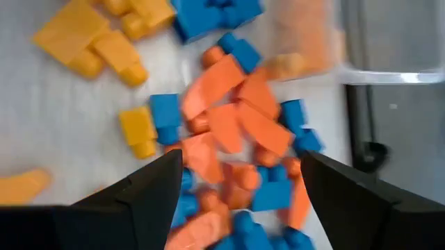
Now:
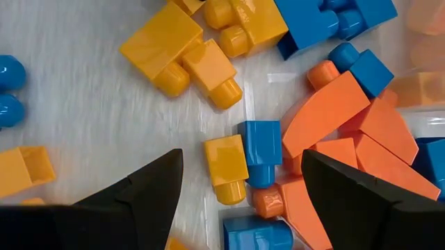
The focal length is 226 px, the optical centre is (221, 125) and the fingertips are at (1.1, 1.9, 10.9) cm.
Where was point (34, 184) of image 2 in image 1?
out of view
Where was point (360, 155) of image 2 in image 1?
[239, 116]
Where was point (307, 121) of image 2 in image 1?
[199, 93]
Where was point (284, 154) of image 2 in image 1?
[183, 118]
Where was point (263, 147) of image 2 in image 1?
[167, 114]
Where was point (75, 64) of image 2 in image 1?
out of view
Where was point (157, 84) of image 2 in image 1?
[72, 68]
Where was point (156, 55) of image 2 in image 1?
[68, 43]
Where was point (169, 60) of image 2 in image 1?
[80, 48]
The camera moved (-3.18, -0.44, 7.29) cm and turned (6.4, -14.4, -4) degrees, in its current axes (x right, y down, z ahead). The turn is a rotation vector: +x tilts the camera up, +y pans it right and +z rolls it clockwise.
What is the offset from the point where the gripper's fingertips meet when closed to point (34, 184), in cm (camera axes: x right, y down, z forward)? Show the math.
Match in image 1: out of view, so can't triangulate
Depth ≈ 16.5 cm
Right of the camera ≈ -13.8 cm
Down from the camera ≈ 4.4 cm
Offset = (right, down, depth) - fingertips = (-13.8, 4.4, 16.5) - (1.1, 1.9, 10.9) = (-14.9, 2.5, 5.6) cm
Would closing now pinch that exact spot? no
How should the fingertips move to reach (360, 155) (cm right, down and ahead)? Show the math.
Match in image 1: (239, 116)
Lens distortion: small
Without the rotation = (239, 116) rotated by (-6.4, 14.4, 4) degrees = (298, 145)
Disparity in x = 298 - 360 = -62 px
Pixels from centre = 298 - 221 = 77 px
Depth = (focal length × move right - pixels from centre × move ahead) / disparity = (226 × (-3.18) - 77 × 7.29) / (-62) = (-718.68 - 561.33) / (-62) = -1280.01 / (-62) = 20.6 cm
Right of the camera = (x - centre x) × depth / focal length = (360 - 221) × 20.6 / 226 = 12.7 cm
Down from the camera = (y - centre y) × depth / focal length = (155 - 125) × 20.6 / 226 = 2.7 cm
Offset = (right, down, depth) - fingertips = (12.7, 2.7, 20.6) - (1.1, 1.9, 10.9) = (11.6, 0.8, 9.7) cm
Would closing now pinch that exact spot? no
